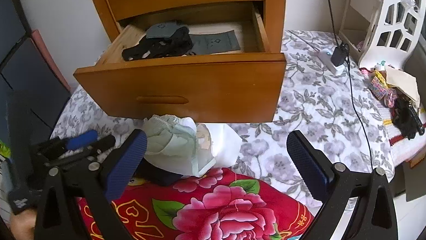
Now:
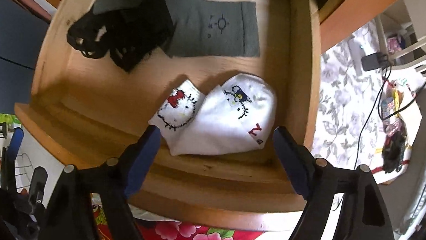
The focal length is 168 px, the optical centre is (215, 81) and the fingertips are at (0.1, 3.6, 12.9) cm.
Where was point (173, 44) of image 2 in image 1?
[192, 52]
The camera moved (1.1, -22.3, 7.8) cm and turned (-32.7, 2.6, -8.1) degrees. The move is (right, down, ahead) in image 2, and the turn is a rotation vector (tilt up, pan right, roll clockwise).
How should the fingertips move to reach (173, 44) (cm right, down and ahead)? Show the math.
Same point in image 1: (192, 52)
Lens distortion: small
Without the rotation = (192, 52) rotated by (32.7, -2.6, 8.1) degrees = (189, -79)
Shift in y = -79 − 44 = -123 px
Pixels from centre = -79 − 81 = -160 px
Depth = (focal length × move down − pixels from centre × move ahead) ÷ shift = (168 × (-22.3) − (-160) × 7.8) ÷ (-123) = (-3746.4 − (-1248)) ÷ (-123) = -2498.4 ÷ (-123) = 20.3 cm
Right of the camera ≈ -5.3 cm
Down from the camera ≈ -4.6 cm
Offset = (right, down, depth) − fingertips = (-5.3, -4.6, 20.3) − (0.1, 3.6, 12.9) = (-5.4, -8.2, 7.4) cm
If I closed now, would that point be between the fingertips? no
